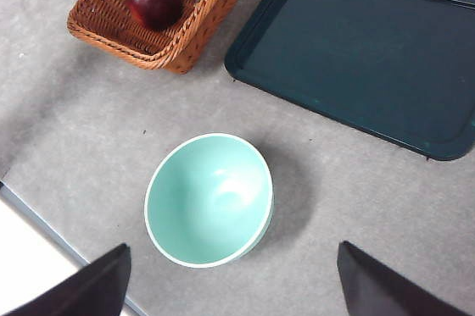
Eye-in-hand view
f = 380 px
1. Tell me the end-effector-frame translation to the dark green tray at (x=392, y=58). Answer in meters.
Move 0.152m right, 0.032m up and 0.277m forward.
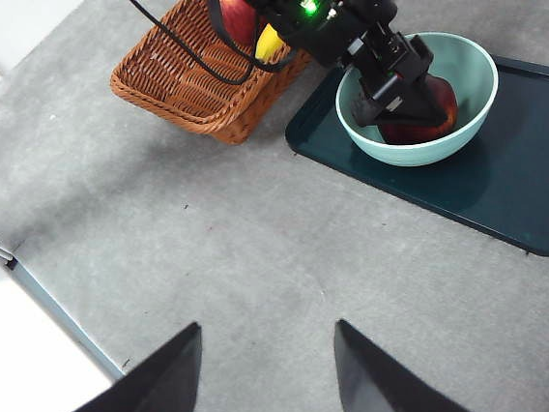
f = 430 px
2. Tell me the end-effector-frame translation to the teal bowl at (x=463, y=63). Answer in meters.
Move 0.158m right, 0.070m up and 0.271m forward.
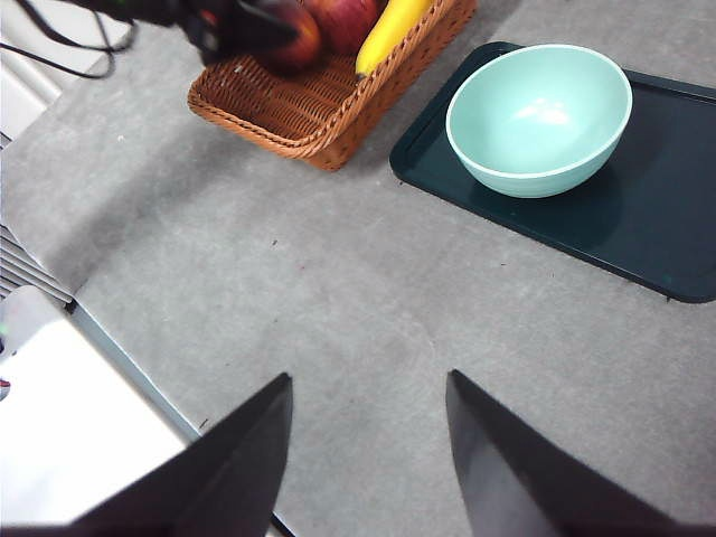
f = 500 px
3. Tell me the end-effector-frame translation to the teal bowl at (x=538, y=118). Answer in meters.
Move 0.135m right, 0.037m up and 0.310m forward.
